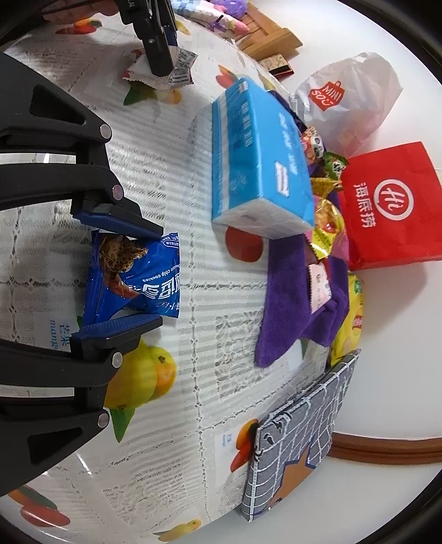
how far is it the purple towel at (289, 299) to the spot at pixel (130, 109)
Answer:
8.7 in
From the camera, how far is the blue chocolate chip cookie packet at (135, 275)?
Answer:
4.0 in
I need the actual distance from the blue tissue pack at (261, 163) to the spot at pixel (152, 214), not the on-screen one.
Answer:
3.2 in
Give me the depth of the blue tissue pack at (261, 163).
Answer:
4.9 in
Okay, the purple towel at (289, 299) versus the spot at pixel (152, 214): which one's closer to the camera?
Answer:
The spot at pixel (152, 214)
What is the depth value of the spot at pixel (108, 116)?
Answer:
4.1 in
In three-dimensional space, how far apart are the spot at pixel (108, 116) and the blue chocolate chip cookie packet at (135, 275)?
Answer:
4.7 in
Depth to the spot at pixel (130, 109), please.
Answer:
4.6 in
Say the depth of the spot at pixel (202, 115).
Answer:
6.6 in
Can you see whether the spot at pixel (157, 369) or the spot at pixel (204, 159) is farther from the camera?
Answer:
The spot at pixel (204, 159)
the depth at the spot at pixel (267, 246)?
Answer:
8.4 in
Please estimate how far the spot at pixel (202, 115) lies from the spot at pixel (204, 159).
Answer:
2.4 in
